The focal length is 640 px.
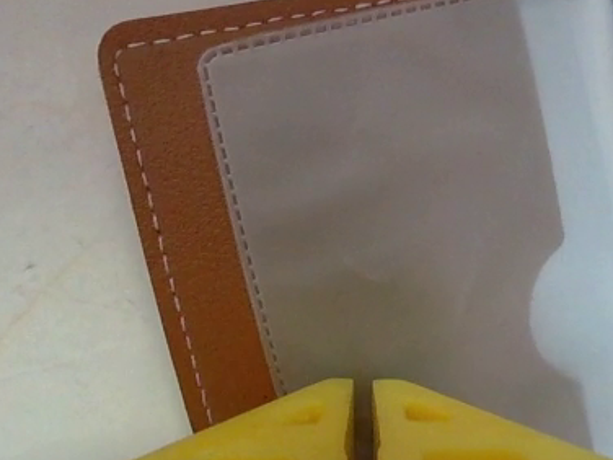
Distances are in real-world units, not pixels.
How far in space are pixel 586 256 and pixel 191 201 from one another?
0.06 metres

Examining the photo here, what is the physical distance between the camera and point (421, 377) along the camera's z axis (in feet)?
0.32

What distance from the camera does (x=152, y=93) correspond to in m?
0.09

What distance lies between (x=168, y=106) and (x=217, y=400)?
0.04 metres

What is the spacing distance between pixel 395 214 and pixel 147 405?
1.84 inches

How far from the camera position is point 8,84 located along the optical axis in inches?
3.80

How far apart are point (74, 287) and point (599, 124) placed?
0.08 m

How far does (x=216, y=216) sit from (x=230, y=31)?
0.089 feet

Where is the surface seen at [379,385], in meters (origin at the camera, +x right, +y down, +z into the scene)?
(0.010, 0.021, 0.088)

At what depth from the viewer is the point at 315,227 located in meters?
0.10

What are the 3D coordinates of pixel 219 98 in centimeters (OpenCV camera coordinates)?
(-1.3, -1.9, 9.3)

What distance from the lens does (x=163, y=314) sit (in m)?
0.10

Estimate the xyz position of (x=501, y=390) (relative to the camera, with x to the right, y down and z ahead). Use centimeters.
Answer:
(3.0, 2.4, 9.8)

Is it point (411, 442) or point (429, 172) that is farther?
point (429, 172)

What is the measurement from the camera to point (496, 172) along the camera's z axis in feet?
0.31

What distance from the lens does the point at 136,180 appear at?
0.314 feet

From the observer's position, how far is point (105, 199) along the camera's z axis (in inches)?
3.85

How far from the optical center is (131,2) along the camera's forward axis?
0.10 m

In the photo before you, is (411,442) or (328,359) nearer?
(411,442)

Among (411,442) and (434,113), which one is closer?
(411,442)

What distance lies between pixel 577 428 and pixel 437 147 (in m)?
0.05
